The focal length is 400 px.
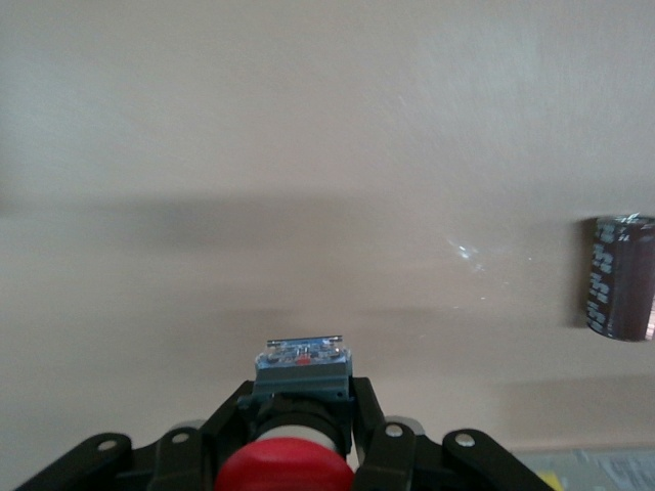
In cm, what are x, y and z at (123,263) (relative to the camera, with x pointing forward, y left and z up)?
(22.9, 12.0, -0.8)

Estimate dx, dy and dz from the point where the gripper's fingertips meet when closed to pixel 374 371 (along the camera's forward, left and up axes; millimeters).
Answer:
(74, -36, -11)

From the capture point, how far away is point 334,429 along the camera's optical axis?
12.3 cm

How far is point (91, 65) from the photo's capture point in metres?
0.205

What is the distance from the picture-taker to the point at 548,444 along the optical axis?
0.803 ft

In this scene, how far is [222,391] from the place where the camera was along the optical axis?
246mm

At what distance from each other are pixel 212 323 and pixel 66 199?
0.354 feet

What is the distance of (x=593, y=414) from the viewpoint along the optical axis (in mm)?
239

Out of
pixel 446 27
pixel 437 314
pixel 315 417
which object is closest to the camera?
pixel 315 417

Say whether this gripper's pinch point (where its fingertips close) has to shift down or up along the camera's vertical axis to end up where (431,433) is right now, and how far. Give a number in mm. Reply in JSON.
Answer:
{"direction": "down", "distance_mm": 53}

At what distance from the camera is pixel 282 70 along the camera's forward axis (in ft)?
0.661

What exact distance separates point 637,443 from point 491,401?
0.094 metres

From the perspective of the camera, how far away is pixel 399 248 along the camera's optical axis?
22.0cm

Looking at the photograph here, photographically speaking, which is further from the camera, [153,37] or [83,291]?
[83,291]

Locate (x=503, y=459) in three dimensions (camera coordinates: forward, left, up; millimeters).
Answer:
(100, -44, -54)

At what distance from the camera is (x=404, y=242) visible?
0.720 ft

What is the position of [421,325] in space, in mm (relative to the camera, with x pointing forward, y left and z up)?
(230, -52, -44)

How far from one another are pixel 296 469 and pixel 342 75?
0.579 feet

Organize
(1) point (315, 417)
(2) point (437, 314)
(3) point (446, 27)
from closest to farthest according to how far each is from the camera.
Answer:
1. (1) point (315, 417)
2. (3) point (446, 27)
3. (2) point (437, 314)

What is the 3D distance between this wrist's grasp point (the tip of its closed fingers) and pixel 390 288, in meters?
0.086

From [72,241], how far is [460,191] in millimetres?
221

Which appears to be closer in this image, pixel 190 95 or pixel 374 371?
pixel 190 95

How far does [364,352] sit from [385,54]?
0.163m

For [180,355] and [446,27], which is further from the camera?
[180,355]

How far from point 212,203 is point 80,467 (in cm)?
14.5

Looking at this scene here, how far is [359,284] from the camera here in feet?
0.742

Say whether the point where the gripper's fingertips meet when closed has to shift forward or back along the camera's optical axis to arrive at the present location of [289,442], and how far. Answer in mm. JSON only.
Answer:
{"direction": "back", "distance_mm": 56}
